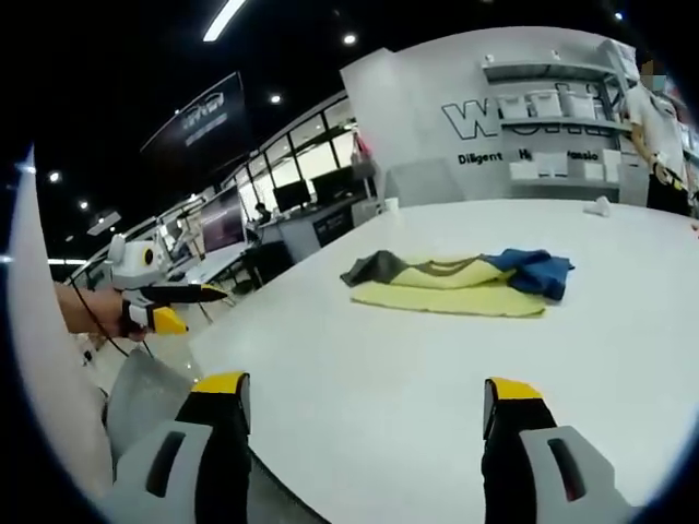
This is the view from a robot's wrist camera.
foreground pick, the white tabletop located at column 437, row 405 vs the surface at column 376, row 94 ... The white tabletop located at column 437, row 405.
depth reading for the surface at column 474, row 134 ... 203 cm.
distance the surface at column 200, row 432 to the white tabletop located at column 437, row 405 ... 23 cm.
